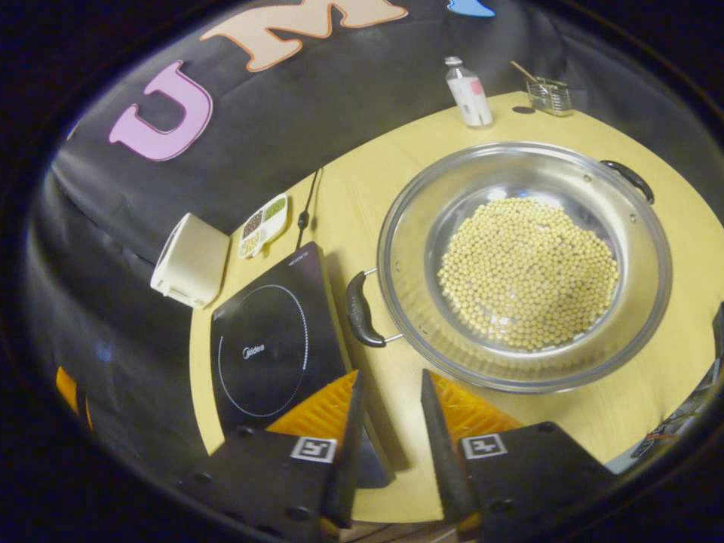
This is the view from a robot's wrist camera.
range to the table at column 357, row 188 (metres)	0.428
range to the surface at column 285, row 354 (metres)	0.252
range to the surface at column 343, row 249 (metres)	0.364
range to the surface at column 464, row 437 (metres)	0.067
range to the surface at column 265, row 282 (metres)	0.326
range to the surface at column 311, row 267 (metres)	0.299
